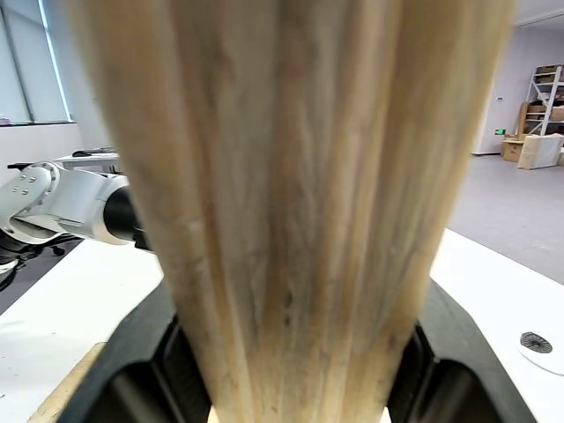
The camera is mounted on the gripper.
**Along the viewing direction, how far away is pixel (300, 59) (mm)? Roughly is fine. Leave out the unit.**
41

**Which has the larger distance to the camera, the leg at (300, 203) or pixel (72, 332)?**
pixel (72, 332)

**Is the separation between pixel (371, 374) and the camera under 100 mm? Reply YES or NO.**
YES.

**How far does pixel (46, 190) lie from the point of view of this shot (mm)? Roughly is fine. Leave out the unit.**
245

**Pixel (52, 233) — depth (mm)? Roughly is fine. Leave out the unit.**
266

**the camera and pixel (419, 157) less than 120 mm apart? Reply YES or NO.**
YES.

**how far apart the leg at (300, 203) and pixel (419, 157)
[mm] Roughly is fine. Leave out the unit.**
34

